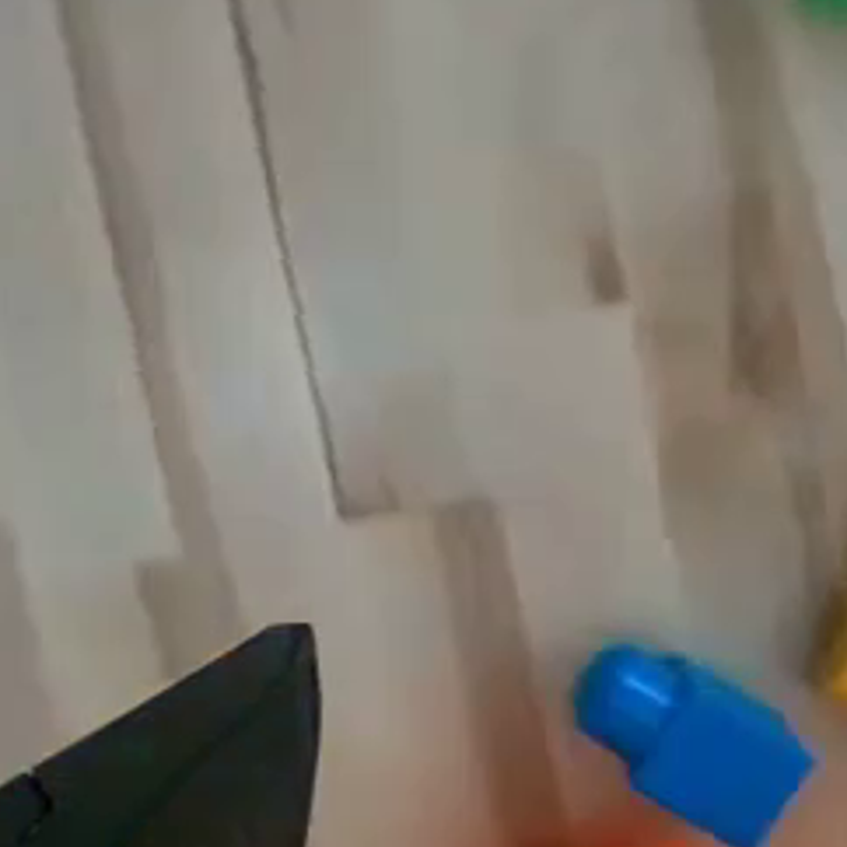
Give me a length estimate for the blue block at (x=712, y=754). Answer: 0.061 m
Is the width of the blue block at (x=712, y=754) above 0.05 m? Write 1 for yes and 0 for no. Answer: 0
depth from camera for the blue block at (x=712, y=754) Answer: 0.289 m
